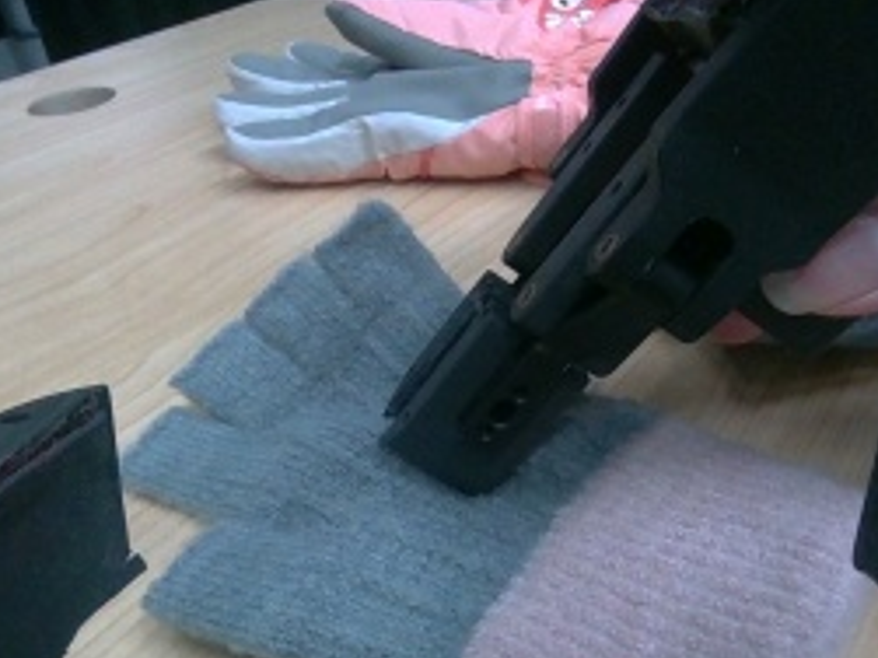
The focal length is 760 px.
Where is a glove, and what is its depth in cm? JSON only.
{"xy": [603, 610], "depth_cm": 12.4}
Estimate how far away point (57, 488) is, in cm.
8.0
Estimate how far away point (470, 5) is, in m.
0.33
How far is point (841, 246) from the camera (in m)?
0.12
